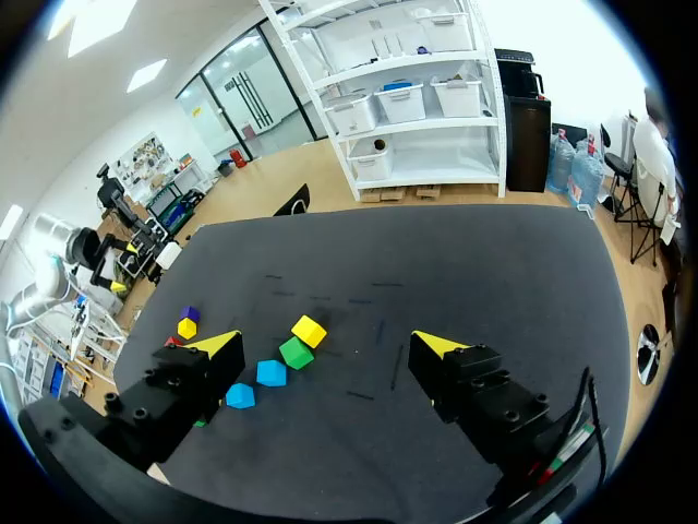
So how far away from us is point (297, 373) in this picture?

28.1 centimeters

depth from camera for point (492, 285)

25.5 centimeters

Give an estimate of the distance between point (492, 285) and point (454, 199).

140.0 centimeters

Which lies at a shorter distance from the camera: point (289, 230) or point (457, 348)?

Point (457, 348)

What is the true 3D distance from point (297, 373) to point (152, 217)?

436.1 centimeters

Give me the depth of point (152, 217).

313.4 centimeters

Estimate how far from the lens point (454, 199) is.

142.9 centimeters

